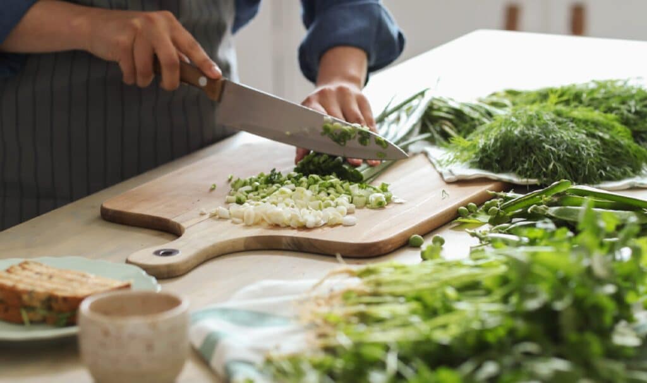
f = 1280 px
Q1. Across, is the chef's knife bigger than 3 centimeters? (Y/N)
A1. Y.

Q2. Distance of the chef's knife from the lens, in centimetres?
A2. 147 centimeters.

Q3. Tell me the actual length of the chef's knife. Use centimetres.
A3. 30 centimeters.

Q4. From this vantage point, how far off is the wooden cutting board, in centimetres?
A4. 129 centimeters.

